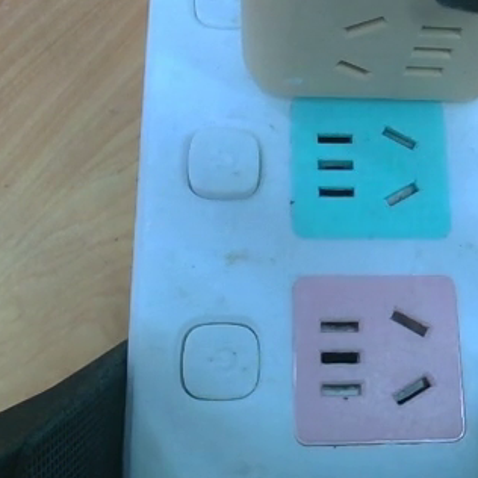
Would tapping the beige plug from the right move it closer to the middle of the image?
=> yes
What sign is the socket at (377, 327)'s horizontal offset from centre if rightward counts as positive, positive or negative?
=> positive
